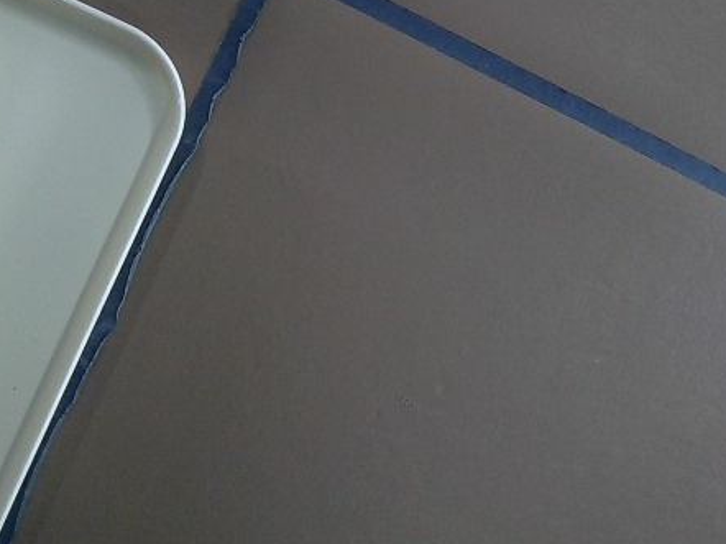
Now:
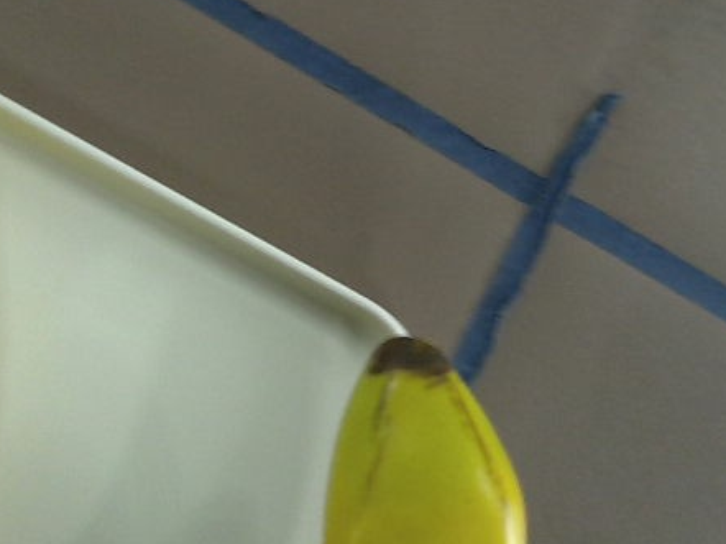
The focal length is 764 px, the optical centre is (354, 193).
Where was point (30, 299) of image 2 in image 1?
out of view
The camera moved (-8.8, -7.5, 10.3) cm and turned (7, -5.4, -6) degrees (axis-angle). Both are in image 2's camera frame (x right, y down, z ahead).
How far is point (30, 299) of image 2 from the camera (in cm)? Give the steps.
Same point in image 1: out of view, so can't triangulate
Estimated depth ≈ 20.4 cm
